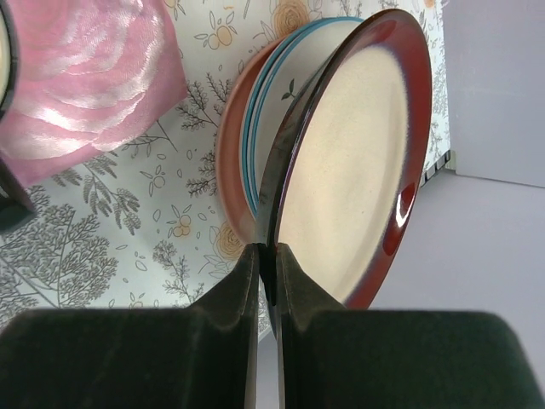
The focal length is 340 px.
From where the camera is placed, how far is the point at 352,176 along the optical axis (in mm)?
220

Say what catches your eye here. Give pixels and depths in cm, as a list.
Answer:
- pinkish plate (234, 162): 24.2 cm
- red-rimmed cream plate (358, 162): 21.9 cm

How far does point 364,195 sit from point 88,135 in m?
0.178

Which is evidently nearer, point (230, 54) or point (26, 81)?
point (26, 81)

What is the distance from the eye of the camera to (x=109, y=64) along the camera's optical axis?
0.577ft

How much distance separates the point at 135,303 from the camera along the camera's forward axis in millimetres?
246

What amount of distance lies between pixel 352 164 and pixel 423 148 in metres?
0.082

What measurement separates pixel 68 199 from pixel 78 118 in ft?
0.172

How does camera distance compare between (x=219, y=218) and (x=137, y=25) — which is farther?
(x=219, y=218)

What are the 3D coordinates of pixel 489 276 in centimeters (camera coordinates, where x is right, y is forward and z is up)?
(23.7, 36.3, -7.5)

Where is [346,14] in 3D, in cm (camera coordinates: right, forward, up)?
(6.7, 30.2, 17.7)

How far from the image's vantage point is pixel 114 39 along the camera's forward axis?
0.173 metres

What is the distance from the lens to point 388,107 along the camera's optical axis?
8.69 inches

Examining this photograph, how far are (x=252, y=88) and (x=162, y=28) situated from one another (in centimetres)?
6.9

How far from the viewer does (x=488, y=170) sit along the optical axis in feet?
1.598

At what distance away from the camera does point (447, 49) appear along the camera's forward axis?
17.07 inches

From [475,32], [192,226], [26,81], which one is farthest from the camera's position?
[475,32]

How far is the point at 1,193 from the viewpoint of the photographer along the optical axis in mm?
120
